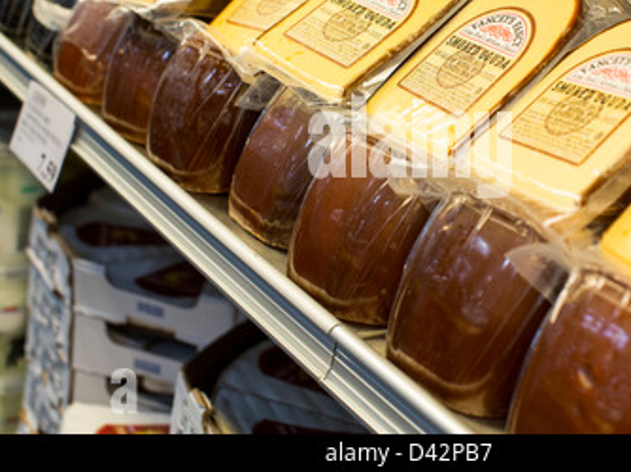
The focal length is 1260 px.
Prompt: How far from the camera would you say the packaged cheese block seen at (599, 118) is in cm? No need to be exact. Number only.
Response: 43

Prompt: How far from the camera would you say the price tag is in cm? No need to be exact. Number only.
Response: 63

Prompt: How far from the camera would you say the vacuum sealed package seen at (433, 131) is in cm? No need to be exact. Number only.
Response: 46

